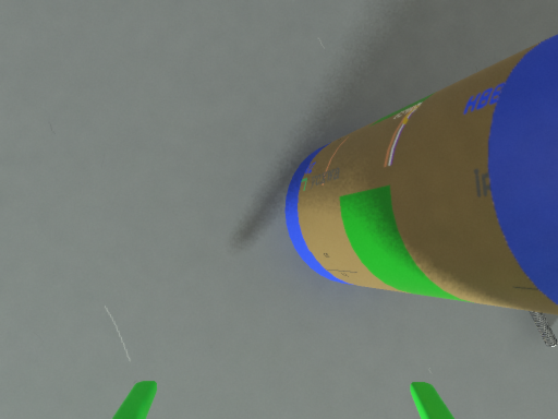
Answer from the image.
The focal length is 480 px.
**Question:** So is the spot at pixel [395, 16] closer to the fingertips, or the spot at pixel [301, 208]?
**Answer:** The spot at pixel [301, 208]

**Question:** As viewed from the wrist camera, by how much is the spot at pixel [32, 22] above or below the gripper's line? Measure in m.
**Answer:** Up by 0.117 meters

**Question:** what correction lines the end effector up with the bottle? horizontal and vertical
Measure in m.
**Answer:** Right by 0.037 meters / up by 0.068 meters

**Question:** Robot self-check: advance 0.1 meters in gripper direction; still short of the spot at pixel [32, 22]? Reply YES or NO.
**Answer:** NO

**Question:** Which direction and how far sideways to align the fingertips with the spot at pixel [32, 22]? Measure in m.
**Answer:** Left by 0.096 meters

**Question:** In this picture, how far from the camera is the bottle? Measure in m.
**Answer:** 0.111 meters

